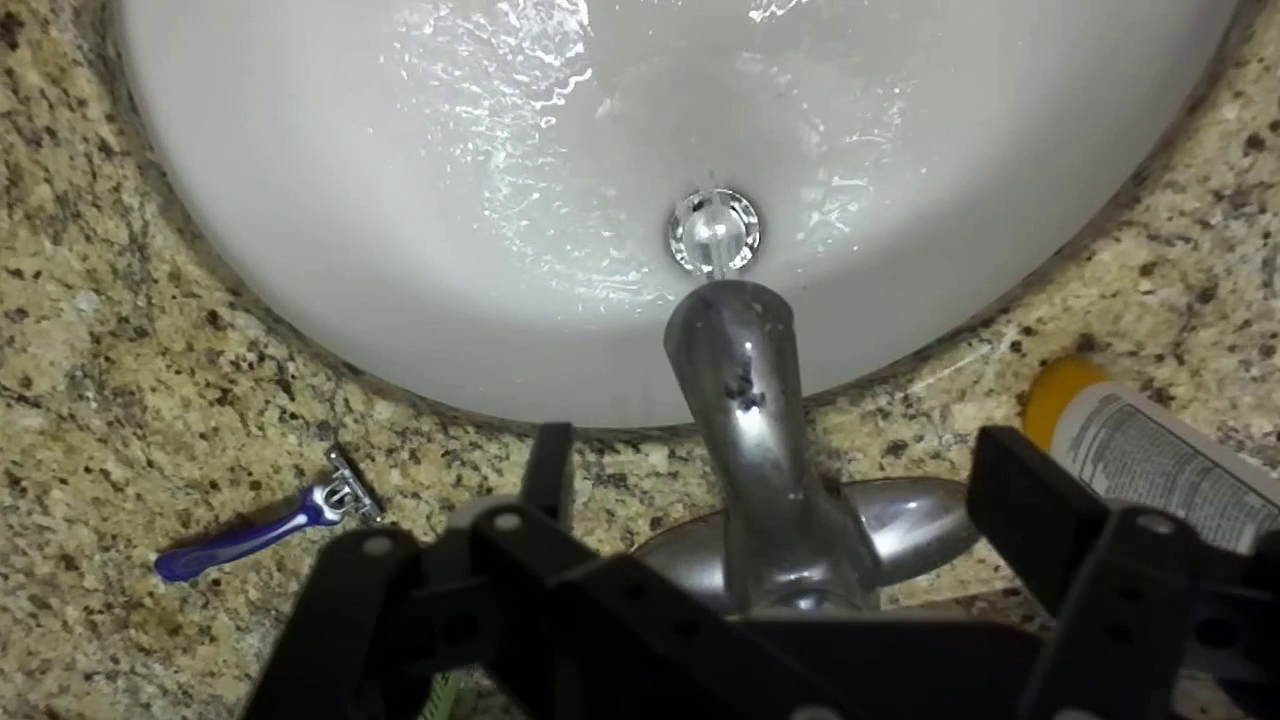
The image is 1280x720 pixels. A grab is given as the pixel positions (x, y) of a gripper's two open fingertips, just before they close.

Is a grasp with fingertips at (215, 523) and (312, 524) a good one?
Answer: No

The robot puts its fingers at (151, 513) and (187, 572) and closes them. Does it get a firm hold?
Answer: No

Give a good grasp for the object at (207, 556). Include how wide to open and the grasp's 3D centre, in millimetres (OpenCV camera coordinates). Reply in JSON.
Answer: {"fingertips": [[239, 496], [279, 556]], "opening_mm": 34, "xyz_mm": [-173, 74, 334]}

